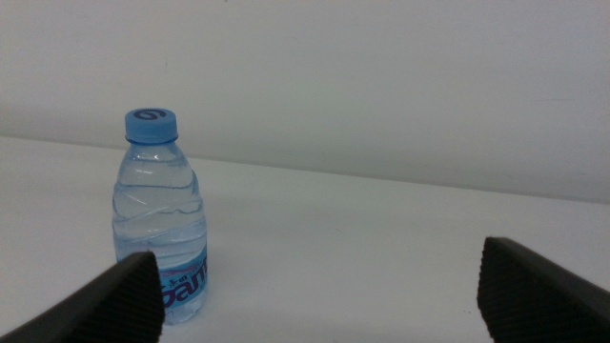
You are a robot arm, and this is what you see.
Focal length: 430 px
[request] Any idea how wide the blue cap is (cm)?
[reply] 3.0 cm
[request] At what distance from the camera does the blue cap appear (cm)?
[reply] 26.9 cm
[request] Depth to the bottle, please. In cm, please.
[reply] 29.2 cm
